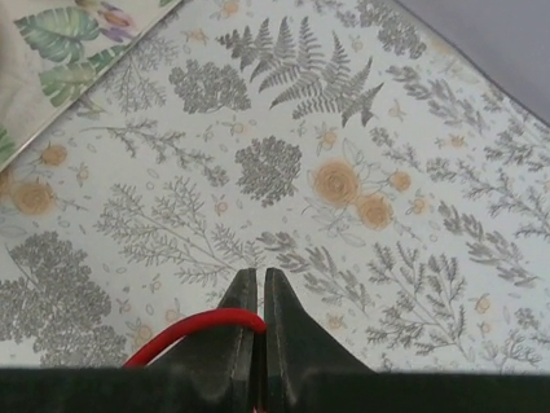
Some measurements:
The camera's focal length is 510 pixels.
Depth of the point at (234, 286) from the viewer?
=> 0.128 metres
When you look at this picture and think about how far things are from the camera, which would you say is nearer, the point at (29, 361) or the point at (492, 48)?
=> the point at (29, 361)
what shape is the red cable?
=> Curved, like an arc
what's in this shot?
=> A dark gripper with a red cable in front of it over a pale surface printed with grey plants and orange flowers, with a leaf-patterned item at the top left and a plain greyish area at the top right.
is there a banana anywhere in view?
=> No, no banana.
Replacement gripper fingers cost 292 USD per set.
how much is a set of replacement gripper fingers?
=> A set costs 292 USD.
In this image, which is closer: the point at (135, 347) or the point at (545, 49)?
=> the point at (135, 347)
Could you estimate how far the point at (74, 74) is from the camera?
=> 0.431 metres
